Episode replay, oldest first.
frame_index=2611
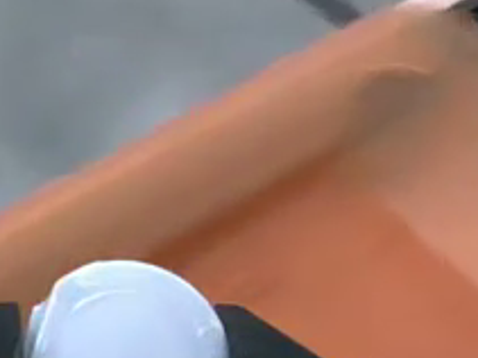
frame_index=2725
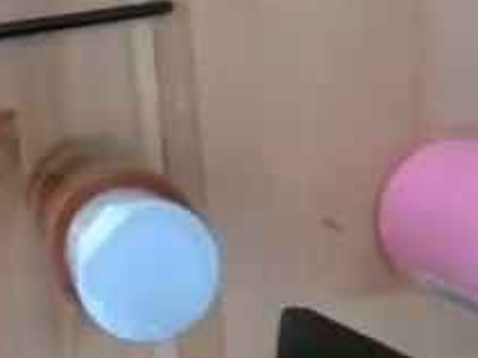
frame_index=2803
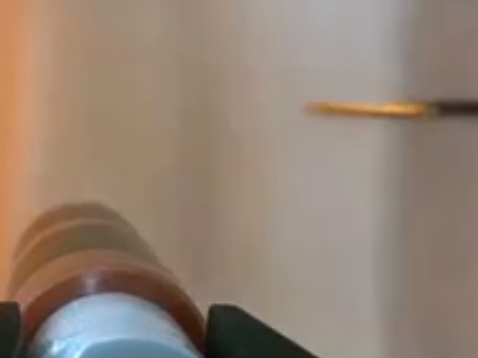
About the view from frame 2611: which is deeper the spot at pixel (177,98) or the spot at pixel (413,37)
The spot at pixel (177,98)
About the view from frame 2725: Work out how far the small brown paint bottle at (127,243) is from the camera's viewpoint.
13.2 centimetres
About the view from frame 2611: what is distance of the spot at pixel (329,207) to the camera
26.1 centimetres
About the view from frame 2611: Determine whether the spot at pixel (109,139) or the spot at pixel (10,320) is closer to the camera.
The spot at pixel (10,320)
